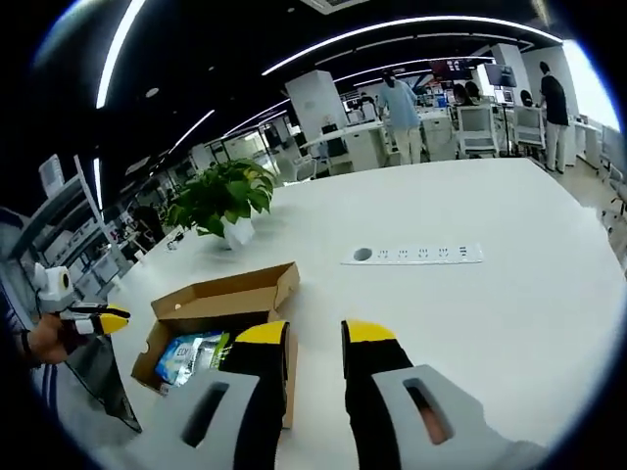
- What's the z-distance of the potted green plant at pixel (223, 201) from the camera? (in inches) A rough figure will do. Tell me briefly.
- The depth is 23 inches.
- Report the depth value at the white power strip at pixel (411, 255). (in inches) A rough figure will do. Tell me briefly.
- About 15 inches from the camera.
- Give the depth of pixel (386, 105) relative to the camera. (in inches) A rough figure will do. Tell me briefly.
- Somewhere near 81 inches.
- Can you see whether pixel (189, 206) or pixel (218, 347) is farther from the camera? Tell me briefly.
- That would be pixel (189, 206).
